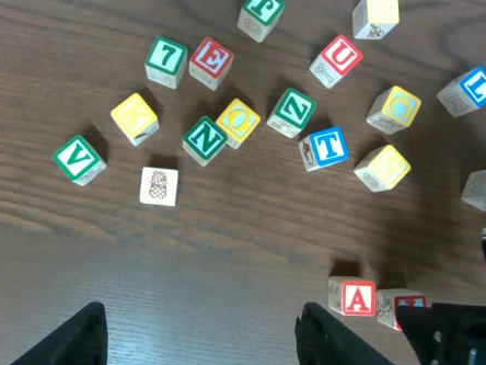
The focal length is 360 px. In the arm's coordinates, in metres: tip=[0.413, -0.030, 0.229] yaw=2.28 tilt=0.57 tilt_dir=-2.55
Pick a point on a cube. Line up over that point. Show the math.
Cube: at (339, 58)
Where the gripper would land: (177, 263)
Error right in the picture ≈ 0.142 m
Error up in the picture ≈ 0.187 m
Picture right, in the arm's axes = (cos(yaw), sin(yaw)) = (cos(2.28), sin(2.28)) = (-0.651, 0.759)
Picture up, in the arm's axes = (-sin(yaw), cos(yaw)) = (-0.759, -0.651)
Move = error right · picture right + error up · picture up = 0.142 · (-0.651, 0.759) + 0.187 · (-0.759, -0.651) = (-0.234, -0.014) m
Goal = tip + move = (0.413, -0.030) + (-0.234, -0.014) = (0.179, -0.044) m
Length of the move = √((-0.234)² + (-0.014)²) = 0.234 m
Lined up before moving (within 0.02 m)? 0.234 ≥ 0.02, so no
